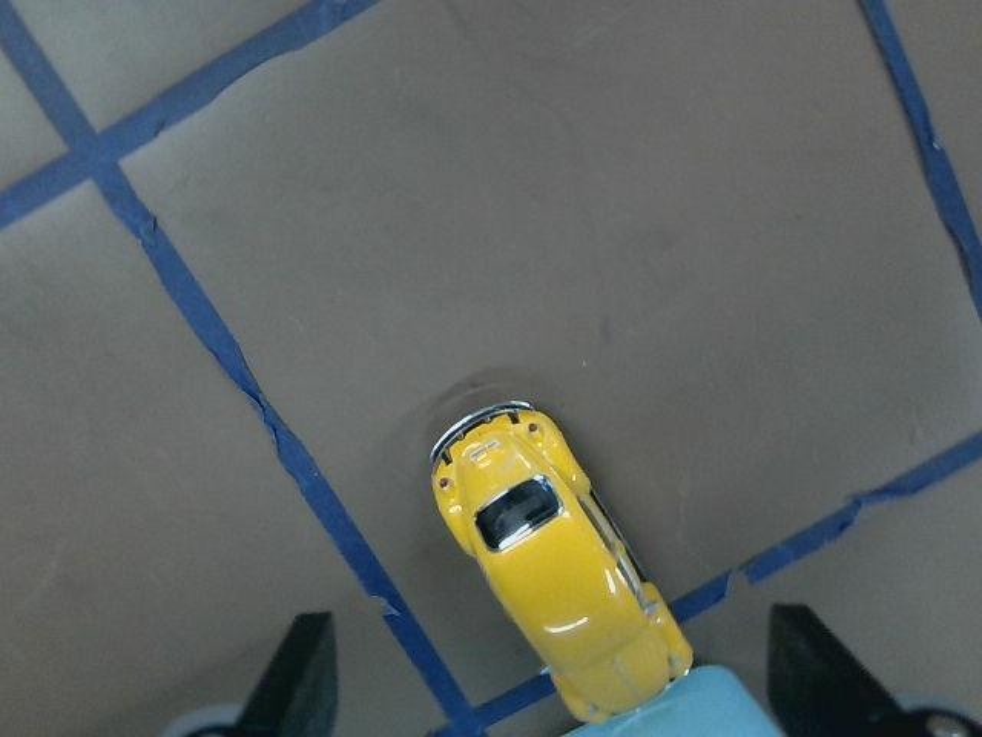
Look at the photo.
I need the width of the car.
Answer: Probably around 44 mm.
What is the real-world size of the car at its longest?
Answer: About 115 mm.
